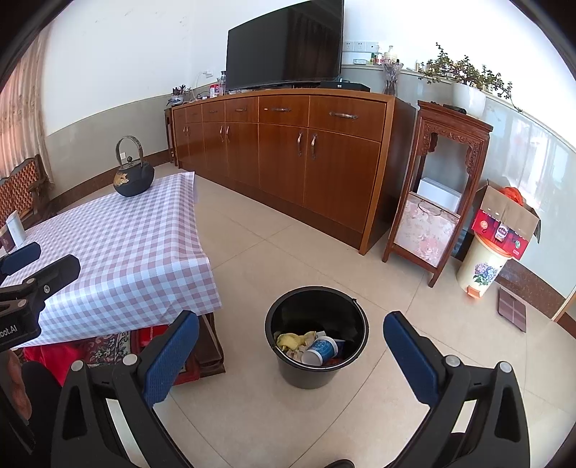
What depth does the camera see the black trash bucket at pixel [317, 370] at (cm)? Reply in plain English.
Depth: 39.5 cm.
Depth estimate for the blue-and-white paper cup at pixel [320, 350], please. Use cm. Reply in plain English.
The depth is 48.9 cm.
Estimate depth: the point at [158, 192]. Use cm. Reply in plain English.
It's about 55.8 cm away.
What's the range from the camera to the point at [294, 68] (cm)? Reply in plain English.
Around 108.2 cm.
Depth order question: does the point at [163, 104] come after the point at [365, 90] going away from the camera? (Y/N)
Y.
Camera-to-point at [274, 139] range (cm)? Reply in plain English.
The depth is 114.2 cm.
